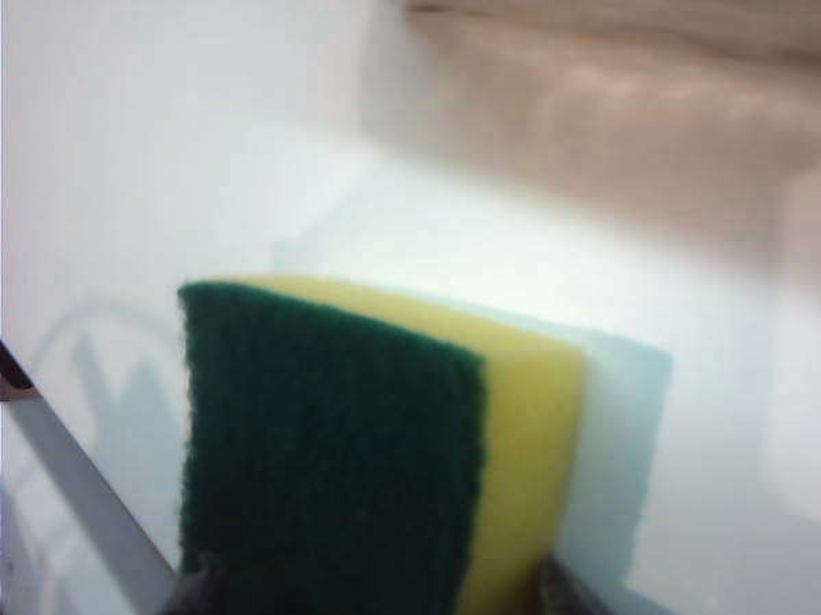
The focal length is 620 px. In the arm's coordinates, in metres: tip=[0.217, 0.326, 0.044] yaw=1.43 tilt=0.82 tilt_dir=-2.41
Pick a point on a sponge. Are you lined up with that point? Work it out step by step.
Sponge: pixel (372, 467)
Where the gripper would land if lowered vertically: (388, 569)
Gap right in the picture ≈ 0.003 m
Gap up in the picture ≈ 0.018 m
Picture right, in the arm's axes = (cos(yaw), sin(yaw)) = (cos(1.43), sin(1.43)) = (0.140, 0.990)
Picture up, in the arm's axes = (-sin(yaw), cos(yaw)) = (-0.990, 0.140)
Move = gap right × picture right + gap up × picture up = 0.003 × (0.140, 0.990) + 0.018 × (-0.990, 0.140) = (-0.017, 0.005) m
Target = tip + move = (0.217, 0.326) + (-0.017, 0.005) = (0.200, 0.331) m
Distance to move = √((-0.017)² + 0.005²) = 0.018 m
Lined up (within 0.02 m)? 0.018 < 0.02, so yes
